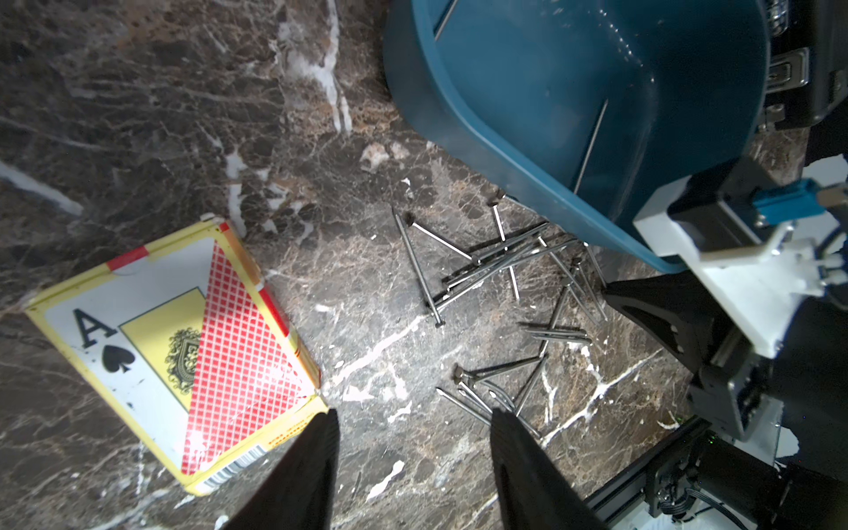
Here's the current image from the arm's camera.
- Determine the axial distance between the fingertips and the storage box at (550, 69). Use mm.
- roughly 169 mm
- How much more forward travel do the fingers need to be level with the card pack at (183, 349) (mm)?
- roughly 32 mm
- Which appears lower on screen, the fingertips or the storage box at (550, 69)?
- the fingertips
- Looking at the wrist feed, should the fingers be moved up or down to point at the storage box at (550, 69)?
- up
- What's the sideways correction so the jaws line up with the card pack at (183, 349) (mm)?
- 96 mm left
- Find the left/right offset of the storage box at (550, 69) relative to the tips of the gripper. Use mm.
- 90 mm right
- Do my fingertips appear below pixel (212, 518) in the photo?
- no
